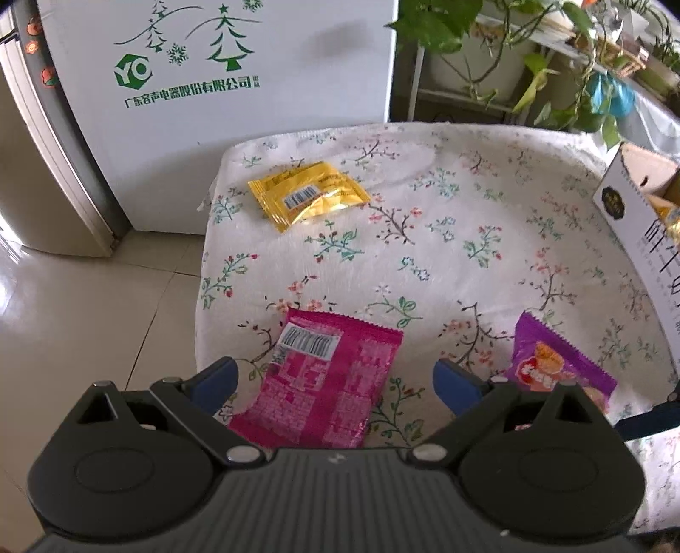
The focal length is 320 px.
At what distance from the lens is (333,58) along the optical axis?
279mm

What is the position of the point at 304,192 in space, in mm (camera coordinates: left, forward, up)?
(25, 239, 73)

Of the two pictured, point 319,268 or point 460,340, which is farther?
point 319,268

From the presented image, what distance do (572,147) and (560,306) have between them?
0.345 metres

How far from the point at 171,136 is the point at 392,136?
0.315m

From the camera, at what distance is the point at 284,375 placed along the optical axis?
16.3 centimetres

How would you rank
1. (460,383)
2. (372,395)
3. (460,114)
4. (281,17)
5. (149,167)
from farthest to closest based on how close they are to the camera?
1. (460,114)
2. (149,167)
3. (281,17)
4. (372,395)
5. (460,383)

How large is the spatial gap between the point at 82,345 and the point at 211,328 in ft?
1.723

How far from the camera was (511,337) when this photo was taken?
0.598 ft

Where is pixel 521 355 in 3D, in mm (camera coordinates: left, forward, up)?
(-105, 154, -39)

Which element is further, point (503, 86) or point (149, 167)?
point (503, 86)

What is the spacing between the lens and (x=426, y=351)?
0.590 feet

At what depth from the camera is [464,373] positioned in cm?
11.7

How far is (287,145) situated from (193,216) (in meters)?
0.305

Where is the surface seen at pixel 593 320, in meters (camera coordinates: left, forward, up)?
(-0.202, 0.186, -0.027)

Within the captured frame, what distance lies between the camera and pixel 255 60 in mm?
285

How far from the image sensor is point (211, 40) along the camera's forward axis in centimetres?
25.9

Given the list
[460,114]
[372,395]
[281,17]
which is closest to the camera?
[372,395]

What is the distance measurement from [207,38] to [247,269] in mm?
288

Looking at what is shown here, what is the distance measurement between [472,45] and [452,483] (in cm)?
65.9

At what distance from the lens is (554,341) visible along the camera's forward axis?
151mm

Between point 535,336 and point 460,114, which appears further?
point 460,114

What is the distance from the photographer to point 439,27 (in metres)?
0.205
